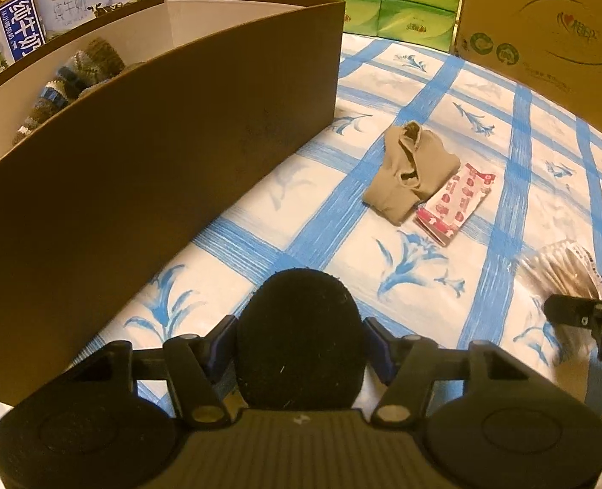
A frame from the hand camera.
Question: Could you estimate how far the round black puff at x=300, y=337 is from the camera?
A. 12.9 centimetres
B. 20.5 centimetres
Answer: A

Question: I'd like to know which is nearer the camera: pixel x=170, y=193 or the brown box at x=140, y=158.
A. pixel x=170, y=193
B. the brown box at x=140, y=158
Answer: B

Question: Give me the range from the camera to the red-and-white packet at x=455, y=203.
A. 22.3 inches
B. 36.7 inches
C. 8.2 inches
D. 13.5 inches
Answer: C

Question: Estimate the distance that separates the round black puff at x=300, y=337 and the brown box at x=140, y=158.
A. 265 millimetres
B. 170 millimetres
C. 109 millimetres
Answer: C

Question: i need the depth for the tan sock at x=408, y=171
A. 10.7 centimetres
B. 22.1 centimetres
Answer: B

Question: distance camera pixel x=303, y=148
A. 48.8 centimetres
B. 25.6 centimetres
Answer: B

